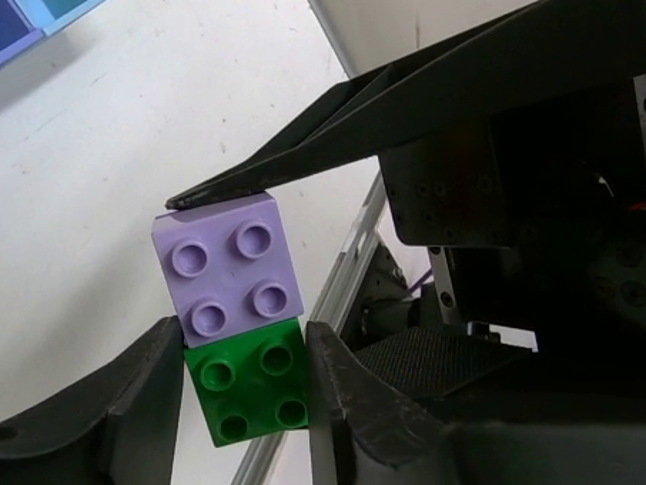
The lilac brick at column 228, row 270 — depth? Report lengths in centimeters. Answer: Around 13.8 cm.
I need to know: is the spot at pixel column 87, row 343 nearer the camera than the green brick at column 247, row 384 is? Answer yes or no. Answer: no
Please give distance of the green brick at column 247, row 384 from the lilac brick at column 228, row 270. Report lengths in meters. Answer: 0.032 m or so.
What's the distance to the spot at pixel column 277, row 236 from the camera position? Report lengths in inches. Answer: About 5.5 in from the camera.
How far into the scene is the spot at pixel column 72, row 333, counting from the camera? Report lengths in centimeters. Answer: Somewhere near 34.1 cm.
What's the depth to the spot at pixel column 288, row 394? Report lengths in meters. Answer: I'd say 0.150 m.
